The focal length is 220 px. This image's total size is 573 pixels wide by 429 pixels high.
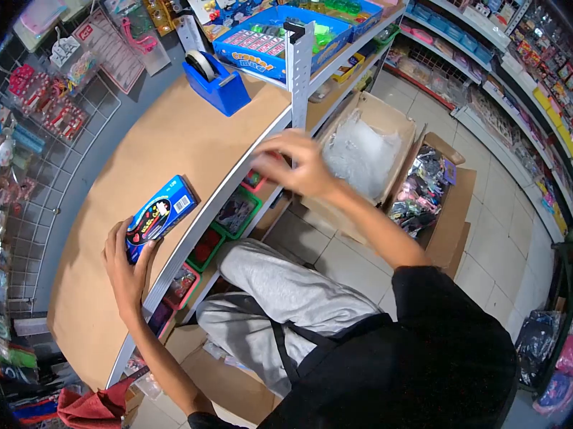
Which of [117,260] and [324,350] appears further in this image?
[324,350]

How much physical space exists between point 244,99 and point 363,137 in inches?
18.73

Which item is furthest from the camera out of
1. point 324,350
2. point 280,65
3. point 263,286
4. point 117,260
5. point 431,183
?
point 431,183

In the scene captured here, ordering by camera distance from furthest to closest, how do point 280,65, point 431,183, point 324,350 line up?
1. point 431,183
2. point 324,350
3. point 280,65

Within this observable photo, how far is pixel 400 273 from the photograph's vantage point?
0.321 meters

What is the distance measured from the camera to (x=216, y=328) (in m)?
0.551

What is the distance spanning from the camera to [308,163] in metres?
0.301

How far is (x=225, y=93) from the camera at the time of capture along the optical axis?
327mm

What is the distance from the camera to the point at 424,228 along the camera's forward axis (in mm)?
652

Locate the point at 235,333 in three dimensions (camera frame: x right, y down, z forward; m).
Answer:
(-0.139, 0.323, 0.525)

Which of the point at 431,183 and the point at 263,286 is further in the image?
the point at 431,183

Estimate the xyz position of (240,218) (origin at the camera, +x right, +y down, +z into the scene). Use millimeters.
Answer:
(-125, 10, 599)

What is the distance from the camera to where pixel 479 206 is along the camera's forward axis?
1.077 metres

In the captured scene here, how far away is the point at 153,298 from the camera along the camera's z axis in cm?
32.8

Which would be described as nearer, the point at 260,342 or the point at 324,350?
the point at 324,350

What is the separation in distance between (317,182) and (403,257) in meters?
0.195

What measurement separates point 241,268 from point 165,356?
278mm

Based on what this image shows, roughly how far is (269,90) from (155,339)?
510 millimetres

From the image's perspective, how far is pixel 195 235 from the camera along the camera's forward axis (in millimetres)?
360

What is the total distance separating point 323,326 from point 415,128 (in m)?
0.649

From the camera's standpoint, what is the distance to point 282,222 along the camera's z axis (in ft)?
3.628

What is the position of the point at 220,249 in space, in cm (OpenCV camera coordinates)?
(-17.6, 9.2, 56.5)

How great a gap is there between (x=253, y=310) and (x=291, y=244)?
1.677ft
